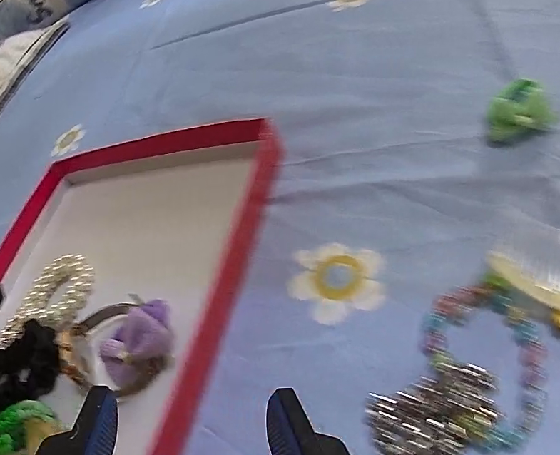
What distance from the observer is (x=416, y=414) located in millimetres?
157

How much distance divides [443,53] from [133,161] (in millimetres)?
247

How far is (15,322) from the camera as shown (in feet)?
0.844

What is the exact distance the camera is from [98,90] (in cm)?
45.9

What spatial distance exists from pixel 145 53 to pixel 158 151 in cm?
22.0

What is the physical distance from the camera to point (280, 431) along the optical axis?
0.335ft

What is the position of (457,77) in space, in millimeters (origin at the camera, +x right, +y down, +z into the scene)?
(122, -101, 267)

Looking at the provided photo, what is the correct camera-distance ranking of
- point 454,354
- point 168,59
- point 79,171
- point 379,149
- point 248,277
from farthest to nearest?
point 168,59, point 79,171, point 379,149, point 248,277, point 454,354

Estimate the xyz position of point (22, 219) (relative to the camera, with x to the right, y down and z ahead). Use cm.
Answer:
(-20.8, -1.1, 31.6)

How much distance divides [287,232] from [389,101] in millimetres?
116

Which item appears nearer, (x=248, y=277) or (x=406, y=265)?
(x=406, y=265)

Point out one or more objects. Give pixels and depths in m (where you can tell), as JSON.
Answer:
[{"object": "green braided band", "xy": [2, 431]}, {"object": "black scrunchie", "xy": [13, 374], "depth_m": 0.218}, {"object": "silver chain", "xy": [434, 423]}, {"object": "purple hair tie", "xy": [141, 341]}, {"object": "green clip", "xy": [519, 110], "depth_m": 0.216}, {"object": "beaded bracelet", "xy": [484, 338]}]

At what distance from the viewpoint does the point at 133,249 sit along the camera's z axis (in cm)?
27.5

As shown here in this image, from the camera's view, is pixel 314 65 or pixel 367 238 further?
pixel 314 65

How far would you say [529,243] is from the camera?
0.605 ft

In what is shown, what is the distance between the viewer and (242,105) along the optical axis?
0.331 m

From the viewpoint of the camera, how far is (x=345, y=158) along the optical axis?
0.848 ft

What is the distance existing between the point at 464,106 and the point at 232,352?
199 millimetres
